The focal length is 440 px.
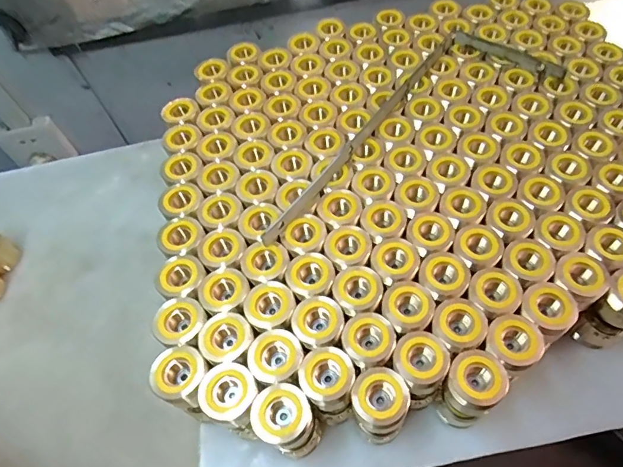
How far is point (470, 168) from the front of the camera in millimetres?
412

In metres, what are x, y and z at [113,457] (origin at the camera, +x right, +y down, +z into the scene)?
(-0.167, 0.192, 0.381)

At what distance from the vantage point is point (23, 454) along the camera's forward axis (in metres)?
0.388

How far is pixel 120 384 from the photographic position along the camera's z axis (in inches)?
16.78

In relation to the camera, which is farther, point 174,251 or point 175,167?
point 175,167

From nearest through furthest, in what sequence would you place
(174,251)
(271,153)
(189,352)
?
(189,352) → (174,251) → (271,153)

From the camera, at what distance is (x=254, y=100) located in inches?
19.64

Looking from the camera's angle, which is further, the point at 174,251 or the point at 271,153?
the point at 271,153

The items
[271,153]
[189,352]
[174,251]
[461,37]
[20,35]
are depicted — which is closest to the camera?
[189,352]

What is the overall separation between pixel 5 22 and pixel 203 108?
32.0cm

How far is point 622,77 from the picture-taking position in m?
0.450

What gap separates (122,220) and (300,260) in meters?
0.273

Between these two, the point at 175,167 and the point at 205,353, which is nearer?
the point at 205,353

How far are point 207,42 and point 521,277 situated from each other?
1.811 feet

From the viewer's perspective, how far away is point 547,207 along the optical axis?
374mm

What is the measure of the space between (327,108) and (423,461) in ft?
1.170

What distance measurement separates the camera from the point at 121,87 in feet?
2.340

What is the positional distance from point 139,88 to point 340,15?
1.080 feet

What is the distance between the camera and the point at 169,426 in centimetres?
39.6

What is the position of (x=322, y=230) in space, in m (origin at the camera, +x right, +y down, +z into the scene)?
(0.011, -0.003, 0.392)

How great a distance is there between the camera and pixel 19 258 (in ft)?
1.760

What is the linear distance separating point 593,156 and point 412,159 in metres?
0.170

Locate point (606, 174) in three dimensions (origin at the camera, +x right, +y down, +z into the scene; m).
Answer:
(0.274, -0.055, 0.388)
